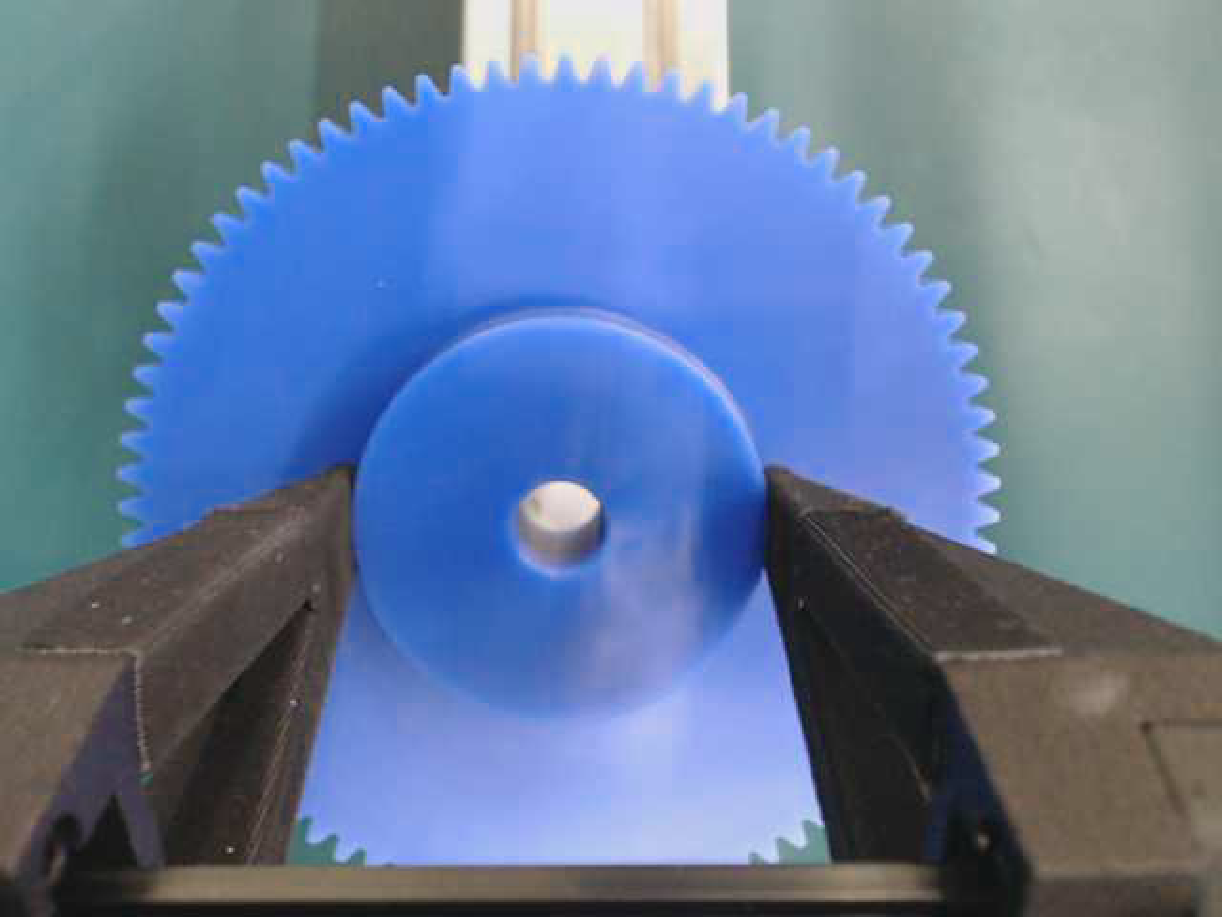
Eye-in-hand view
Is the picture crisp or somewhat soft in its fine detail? Somewhat soft
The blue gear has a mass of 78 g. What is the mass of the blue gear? 78 g
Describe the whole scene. A large blue gear with a raised round centre and a hole through it sits between two dark gripper fingers. The fingers are at either side of the raised centre. Behind the gear is a green surface, with a pale grooved strip at the top.
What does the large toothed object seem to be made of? It seems to be made of smooth blue plastic.
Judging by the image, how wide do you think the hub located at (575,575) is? 5.2 centimeters
